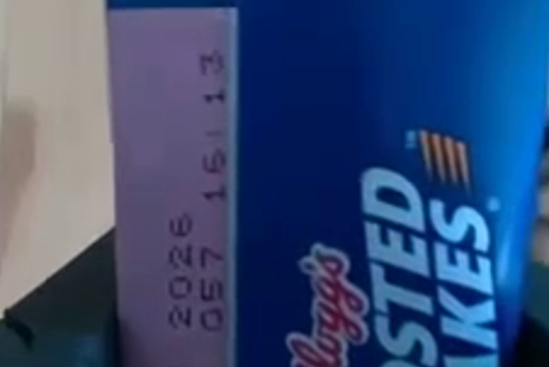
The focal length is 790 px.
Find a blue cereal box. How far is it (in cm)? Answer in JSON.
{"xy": [389, 93], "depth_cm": 7.1}
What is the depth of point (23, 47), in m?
0.281
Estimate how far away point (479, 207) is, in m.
0.072
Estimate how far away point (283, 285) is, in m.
0.073
